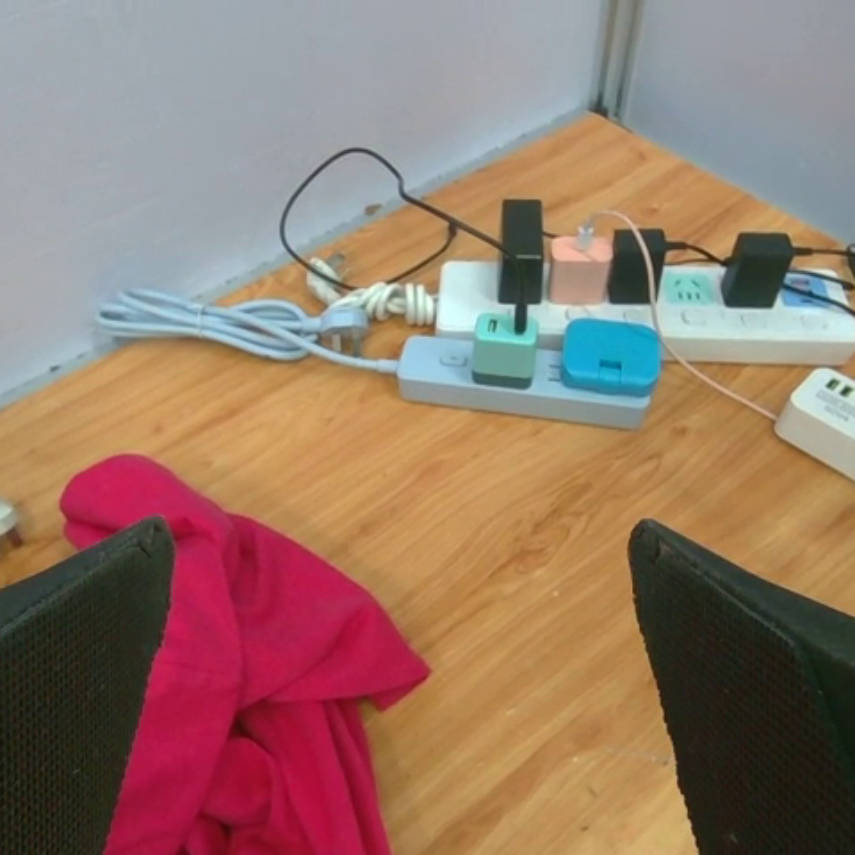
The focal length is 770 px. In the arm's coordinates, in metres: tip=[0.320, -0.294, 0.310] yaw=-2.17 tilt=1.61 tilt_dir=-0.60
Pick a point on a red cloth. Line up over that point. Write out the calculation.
Red cloth: pixel (237, 642)
Where the gripper would land: below the picture
Offset right in the picture ≈ -0.094 m
Offset up in the picture ≈ 0.084 m
Picture right, in the arm's axes = (cos(yaw), sin(yaw)) = (cos(-2.17), sin(-2.17)) = (-0.564, -0.826)
Picture up, in the arm's axes = (-sin(yaw), cos(yaw)) = (0.826, -0.564)
Move = offset right × picture right + offset up × picture up = -0.094 × (-0.564, -0.826) + 0.084 × (0.826, -0.564) = (0.122, 0.030) m
New position = tip + move = (0.320, -0.294) + (0.122, 0.030) = (0.442, -0.264) m
Length of the move = √(0.122² + 0.030²) = 0.126 m
Lined up to begin with (within 0.02 m)? 0.126 ≥ 0.02, so no
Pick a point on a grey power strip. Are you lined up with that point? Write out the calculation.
Grey power strip: pixel (433, 362)
Where the gripper would land: below the picture
Offset right in the picture ≈ 0.000 m
Offset up in the picture ≈ 0.320 m
Picture right, in the arm's axes = (cos(yaw), sin(yaw)) = (cos(-2.17), sin(-2.17)) = (-0.564, -0.826)
Picture up, in the arm's axes = (-sin(yaw), cos(yaw)) = (0.826, -0.564)
Move = offset right × picture right + offset up × picture up = 0.000 × (-0.564, -0.826) + 0.320 × (0.826, -0.564) = (0.264, -0.180) m
New position = tip + move = (0.320, -0.294) + (0.264, -0.180) = (0.584, -0.474) m
Length of the move = √(0.264² + (-0.180)²) = 0.320 m
Lined up (within 0.02 m)? 0.320 ≥ 0.02, so no
